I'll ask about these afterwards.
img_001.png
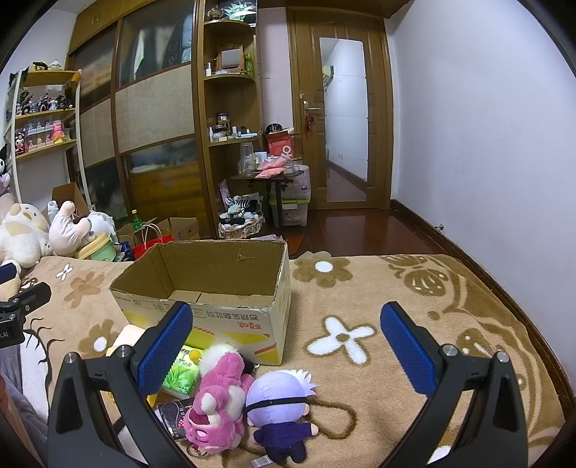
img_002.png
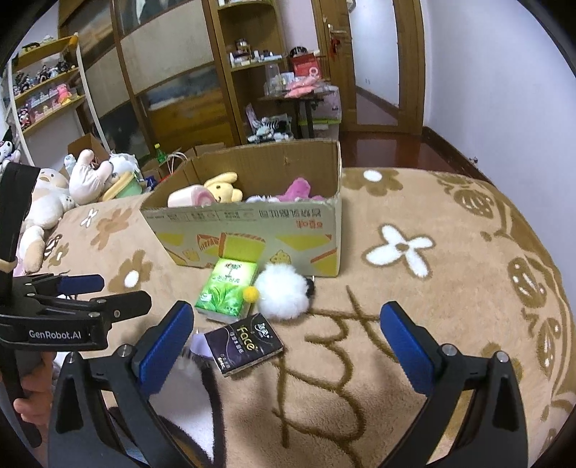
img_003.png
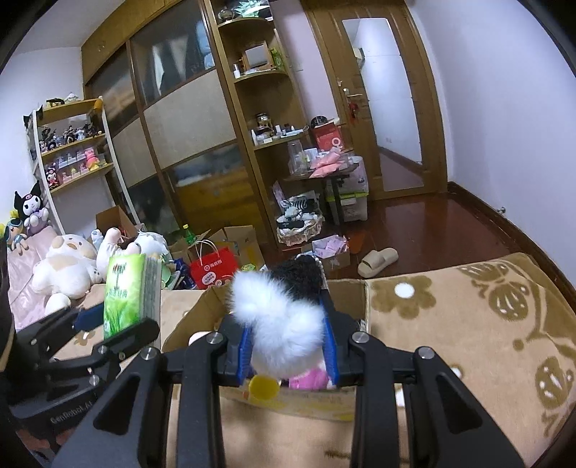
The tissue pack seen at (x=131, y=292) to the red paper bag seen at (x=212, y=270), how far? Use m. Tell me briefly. Best guess: 0.929 metres.
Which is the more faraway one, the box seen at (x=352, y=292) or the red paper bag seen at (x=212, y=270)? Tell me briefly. The farther one is the red paper bag.
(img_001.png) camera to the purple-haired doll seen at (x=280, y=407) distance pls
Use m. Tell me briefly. 0.165 metres from the camera.
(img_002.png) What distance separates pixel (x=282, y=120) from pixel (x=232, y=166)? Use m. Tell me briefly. Estimated: 1.192 metres.
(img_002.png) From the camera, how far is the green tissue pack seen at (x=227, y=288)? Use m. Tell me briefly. The green tissue pack seen at (x=227, y=288) sits about 0.230 metres away.
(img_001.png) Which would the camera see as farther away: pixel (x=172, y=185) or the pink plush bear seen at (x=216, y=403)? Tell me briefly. Pixel (x=172, y=185), I'd say.
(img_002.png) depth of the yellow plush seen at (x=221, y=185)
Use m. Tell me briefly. About 0.322 metres.
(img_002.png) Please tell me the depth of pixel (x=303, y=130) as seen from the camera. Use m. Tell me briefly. Approximately 1.433 metres.
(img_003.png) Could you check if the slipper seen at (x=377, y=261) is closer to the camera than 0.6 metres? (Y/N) N.
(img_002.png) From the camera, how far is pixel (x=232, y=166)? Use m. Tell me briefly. Maybe 0.332 metres.
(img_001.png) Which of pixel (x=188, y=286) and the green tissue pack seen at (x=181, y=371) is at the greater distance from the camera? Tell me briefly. Pixel (x=188, y=286) is deeper.
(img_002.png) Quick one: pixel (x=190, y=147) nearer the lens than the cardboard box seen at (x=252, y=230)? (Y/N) N.
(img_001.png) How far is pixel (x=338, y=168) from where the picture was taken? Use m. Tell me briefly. About 1.925 metres from the camera.
